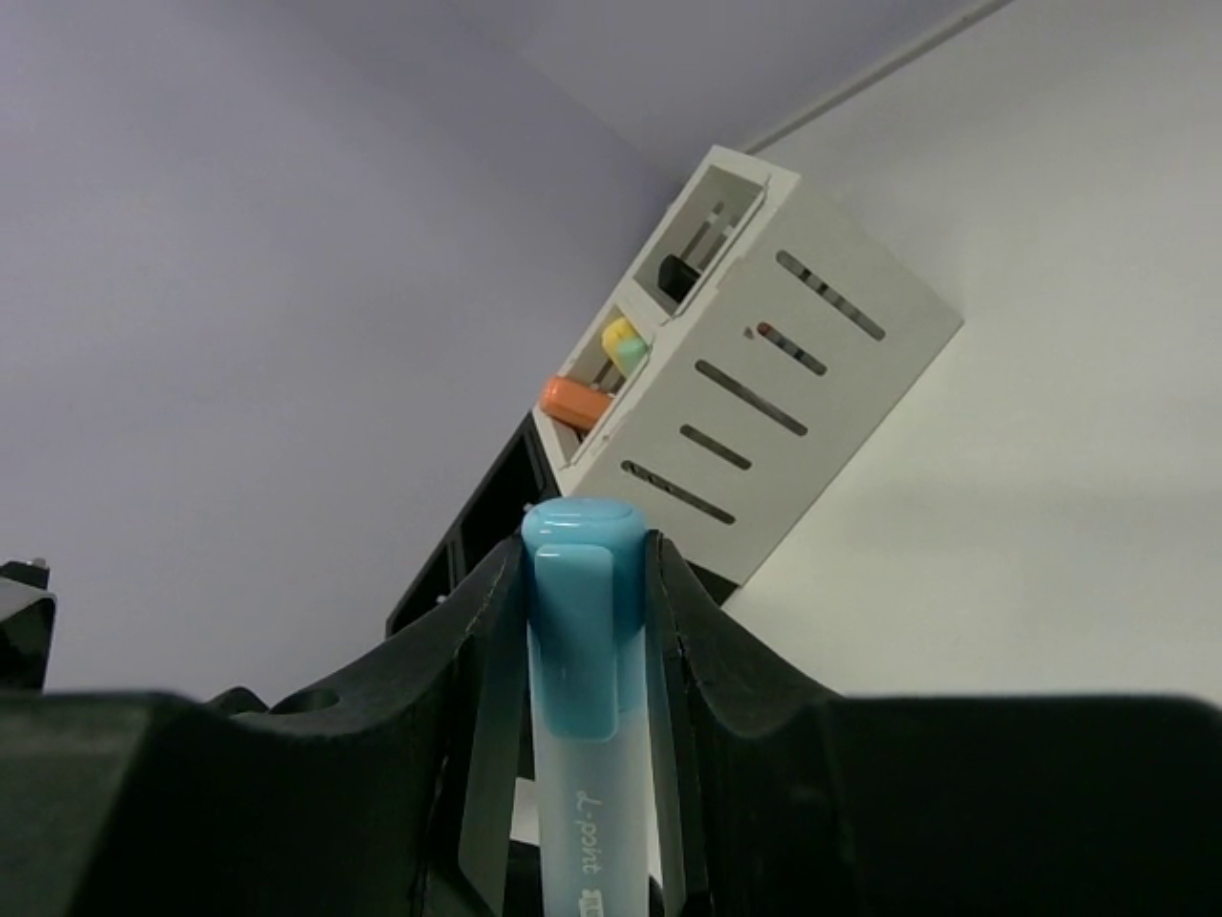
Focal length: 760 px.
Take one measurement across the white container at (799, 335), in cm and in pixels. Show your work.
Actual size ≈ 15.9 cm
Edges: (619, 285), (842, 464)
Apparent size = √((842 − 619)² + (464 − 285)²) = 286 px
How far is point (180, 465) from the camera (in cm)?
57.0
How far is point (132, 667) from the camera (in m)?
0.550
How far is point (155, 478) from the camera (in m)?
0.562
